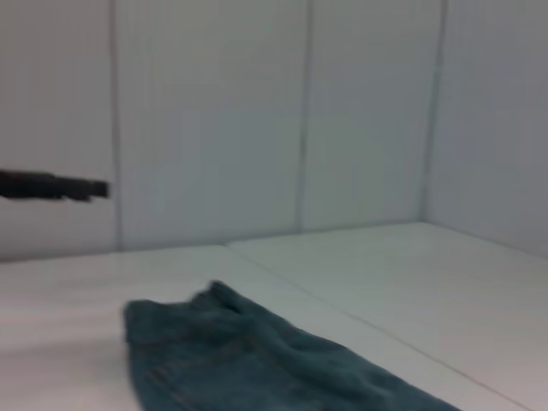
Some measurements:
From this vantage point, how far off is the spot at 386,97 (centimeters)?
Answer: The depth is 118.2 centimeters.
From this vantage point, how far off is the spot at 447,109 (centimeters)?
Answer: The depth is 123.8 centimeters.
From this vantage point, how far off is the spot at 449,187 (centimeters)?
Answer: The depth is 127.3 centimeters.
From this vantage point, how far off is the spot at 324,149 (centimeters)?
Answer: The depth is 112.8 centimeters.
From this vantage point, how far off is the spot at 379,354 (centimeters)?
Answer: The depth is 60.8 centimeters.
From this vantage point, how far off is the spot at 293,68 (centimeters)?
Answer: The depth is 103.6 centimeters.
